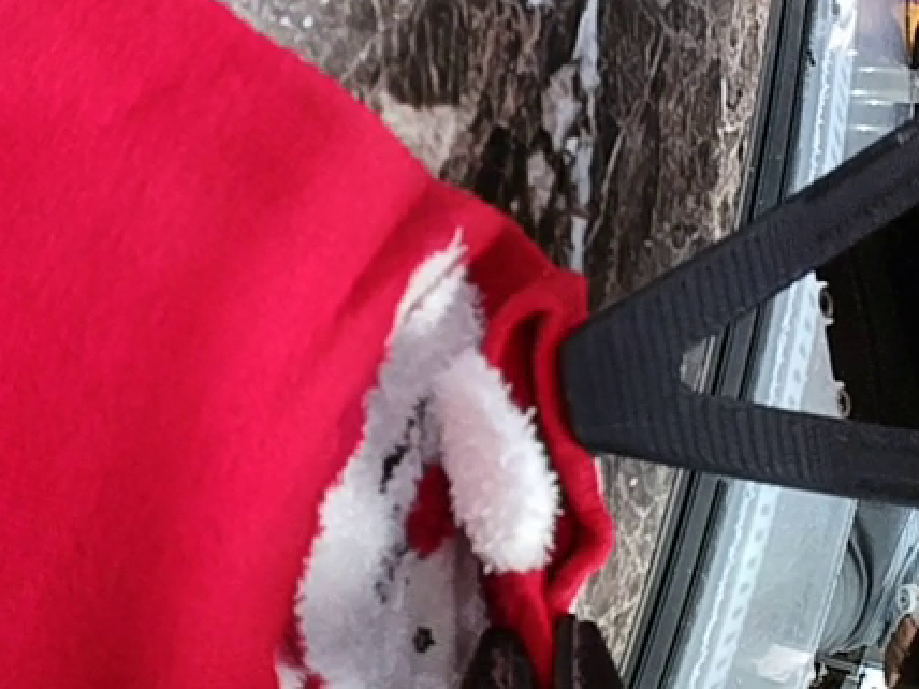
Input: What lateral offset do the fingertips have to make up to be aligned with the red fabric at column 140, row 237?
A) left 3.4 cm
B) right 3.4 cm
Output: A
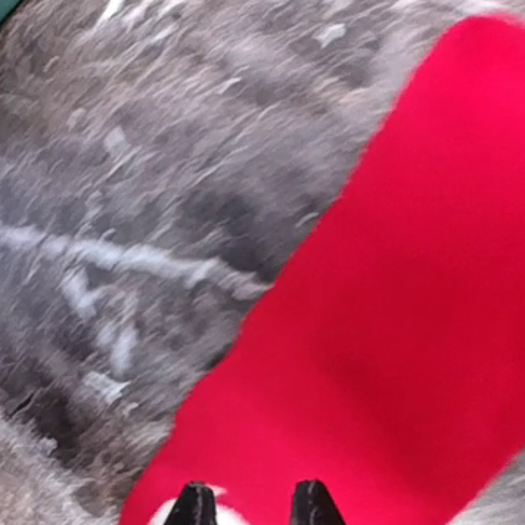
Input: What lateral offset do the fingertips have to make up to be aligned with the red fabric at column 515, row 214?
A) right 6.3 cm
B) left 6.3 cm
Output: A
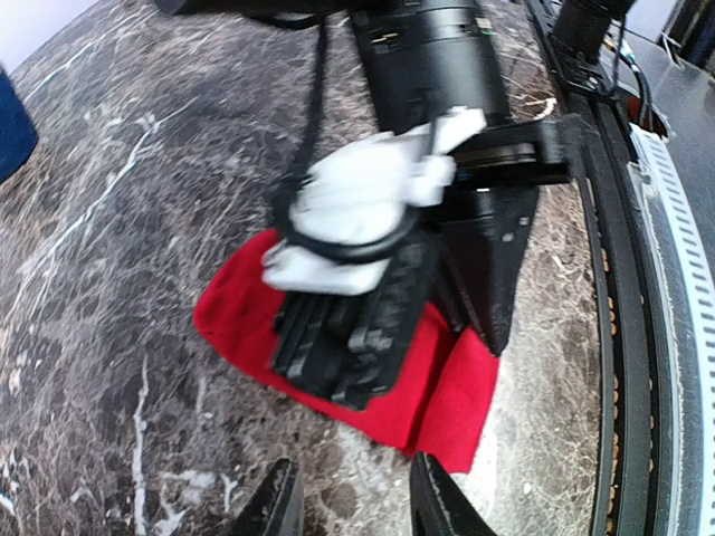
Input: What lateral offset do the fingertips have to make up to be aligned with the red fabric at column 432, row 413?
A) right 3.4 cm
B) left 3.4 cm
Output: A
